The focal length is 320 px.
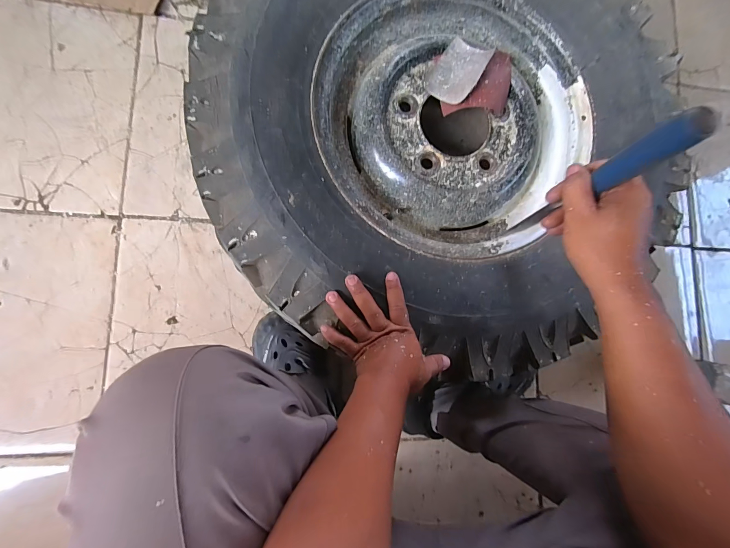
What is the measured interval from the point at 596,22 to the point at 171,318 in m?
0.854

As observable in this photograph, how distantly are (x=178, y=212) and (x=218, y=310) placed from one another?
19.4 centimetres

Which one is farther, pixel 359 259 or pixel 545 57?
pixel 545 57

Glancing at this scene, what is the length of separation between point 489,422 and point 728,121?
38.98 inches

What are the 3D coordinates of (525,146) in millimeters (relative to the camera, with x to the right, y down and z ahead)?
(256, -204, 520)

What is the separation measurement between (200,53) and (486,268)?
1.595 feet

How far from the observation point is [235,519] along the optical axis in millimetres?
177

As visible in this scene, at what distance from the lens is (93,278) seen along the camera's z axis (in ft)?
1.865

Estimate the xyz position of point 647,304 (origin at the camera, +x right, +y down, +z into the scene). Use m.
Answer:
(0.229, 0.025, 0.264)

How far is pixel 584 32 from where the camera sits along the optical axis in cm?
51.6

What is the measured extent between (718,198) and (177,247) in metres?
1.216

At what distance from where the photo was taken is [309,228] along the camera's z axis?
0.414 meters

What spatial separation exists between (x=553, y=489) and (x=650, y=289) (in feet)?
0.868

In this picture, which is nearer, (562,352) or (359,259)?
(359,259)

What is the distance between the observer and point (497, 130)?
0.530 metres

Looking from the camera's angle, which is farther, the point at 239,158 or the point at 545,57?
the point at 545,57

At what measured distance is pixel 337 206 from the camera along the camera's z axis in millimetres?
440

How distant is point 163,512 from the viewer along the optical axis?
157 mm

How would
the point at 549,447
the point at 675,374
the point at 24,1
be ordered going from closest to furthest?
the point at 675,374
the point at 549,447
the point at 24,1

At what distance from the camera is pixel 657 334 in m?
0.257

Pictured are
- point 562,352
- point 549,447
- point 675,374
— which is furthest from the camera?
point 562,352

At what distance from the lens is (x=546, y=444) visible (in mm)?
391

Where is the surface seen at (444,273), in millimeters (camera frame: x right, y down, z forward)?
(111, -1, 453)
